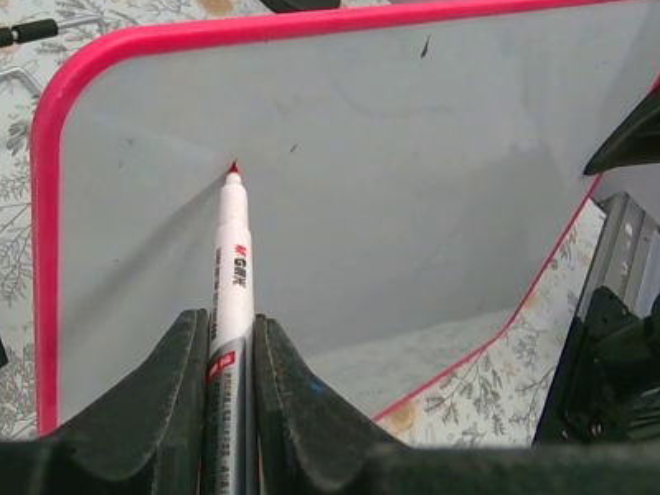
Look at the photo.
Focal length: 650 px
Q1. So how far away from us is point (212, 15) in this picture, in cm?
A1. approximately 59.5 centimetres

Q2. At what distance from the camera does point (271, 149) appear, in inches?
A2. approximately 8.1 inches

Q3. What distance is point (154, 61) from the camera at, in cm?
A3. approximately 15.4 centimetres

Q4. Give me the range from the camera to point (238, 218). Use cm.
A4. approximately 16.7 centimetres

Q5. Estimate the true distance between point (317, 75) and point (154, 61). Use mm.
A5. approximately 61 millimetres

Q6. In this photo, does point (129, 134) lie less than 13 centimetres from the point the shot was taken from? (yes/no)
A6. no

